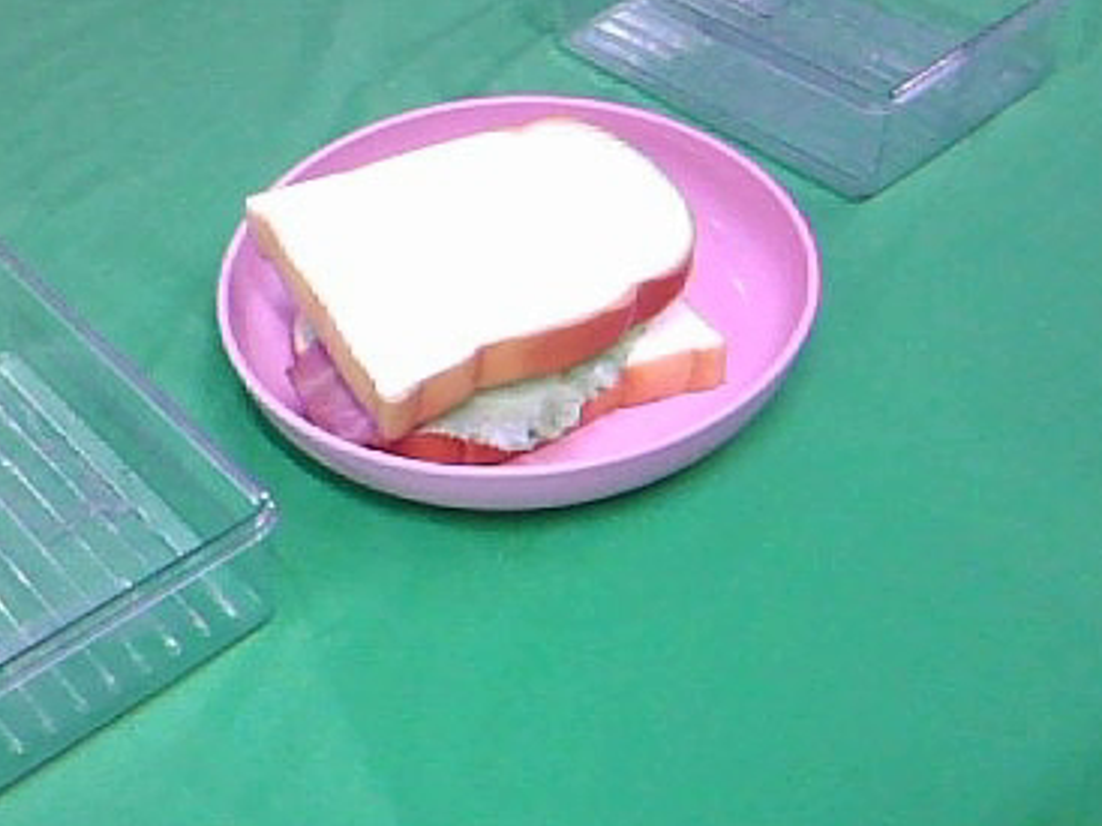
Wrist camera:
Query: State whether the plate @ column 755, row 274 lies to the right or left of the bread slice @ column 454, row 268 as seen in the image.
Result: right
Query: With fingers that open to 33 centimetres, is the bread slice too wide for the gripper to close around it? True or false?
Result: False
